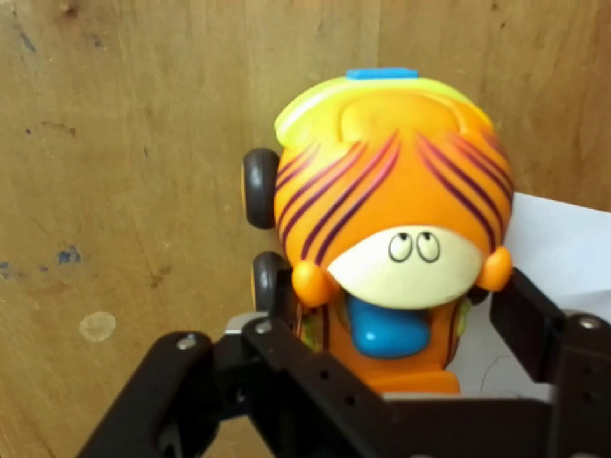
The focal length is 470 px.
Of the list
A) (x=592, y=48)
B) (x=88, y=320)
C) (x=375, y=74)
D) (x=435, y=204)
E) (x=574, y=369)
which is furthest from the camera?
(x=88, y=320)

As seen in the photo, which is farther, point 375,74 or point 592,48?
point 592,48

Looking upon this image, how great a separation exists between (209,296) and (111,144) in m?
0.075

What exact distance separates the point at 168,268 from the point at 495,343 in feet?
0.554

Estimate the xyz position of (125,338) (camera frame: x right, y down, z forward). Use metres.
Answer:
(-0.081, 0.049, 0.212)

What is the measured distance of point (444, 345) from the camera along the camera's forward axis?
15.1 centimetres

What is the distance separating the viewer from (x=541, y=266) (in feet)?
0.737

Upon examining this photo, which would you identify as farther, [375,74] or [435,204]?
[375,74]

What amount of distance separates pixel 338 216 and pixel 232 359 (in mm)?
48

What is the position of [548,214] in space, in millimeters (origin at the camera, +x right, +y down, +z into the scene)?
(111, -7, 212)

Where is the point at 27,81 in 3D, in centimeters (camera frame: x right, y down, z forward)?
(-9.4, -5.0, 16.0)

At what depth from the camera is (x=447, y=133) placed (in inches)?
5.32

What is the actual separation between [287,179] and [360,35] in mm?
65

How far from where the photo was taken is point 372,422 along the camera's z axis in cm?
7.9

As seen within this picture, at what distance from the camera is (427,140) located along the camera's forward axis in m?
0.133

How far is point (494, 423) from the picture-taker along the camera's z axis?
88 mm

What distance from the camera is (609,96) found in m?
0.190

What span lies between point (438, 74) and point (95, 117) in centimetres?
12.7

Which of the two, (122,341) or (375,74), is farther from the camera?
(122,341)

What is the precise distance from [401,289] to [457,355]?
0.134 m

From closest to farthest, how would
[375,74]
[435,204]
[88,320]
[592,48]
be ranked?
1. [435,204]
2. [375,74]
3. [592,48]
4. [88,320]

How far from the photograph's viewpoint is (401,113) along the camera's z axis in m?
0.136

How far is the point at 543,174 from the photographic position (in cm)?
20.2
